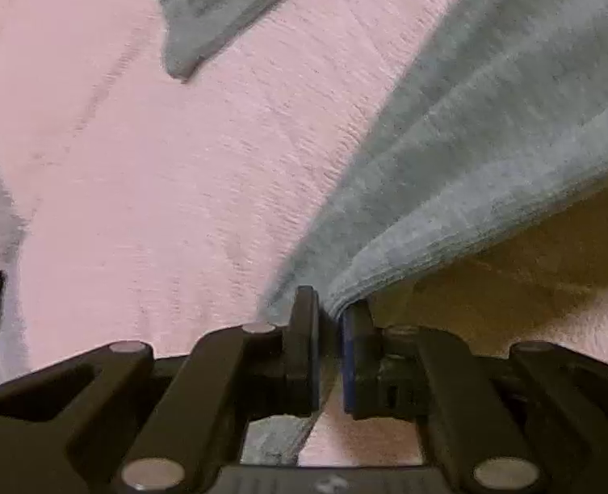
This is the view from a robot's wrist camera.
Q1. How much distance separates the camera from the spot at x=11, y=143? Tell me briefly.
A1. Measured from the camera, the spot at x=11, y=143 is 0.637 metres away.

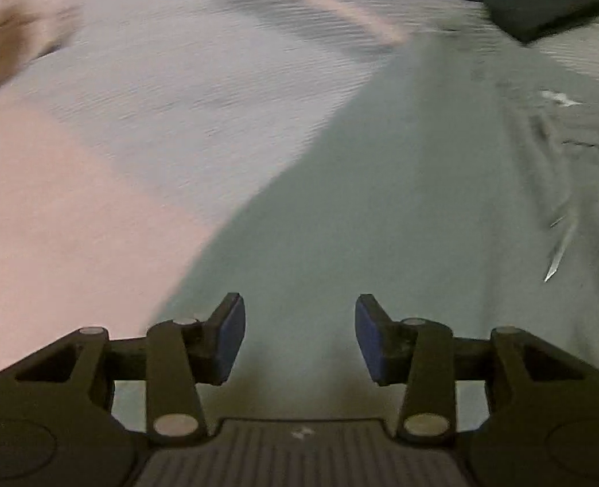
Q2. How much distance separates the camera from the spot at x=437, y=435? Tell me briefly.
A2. Measured from the camera, the spot at x=437, y=435 is 0.061 metres away.

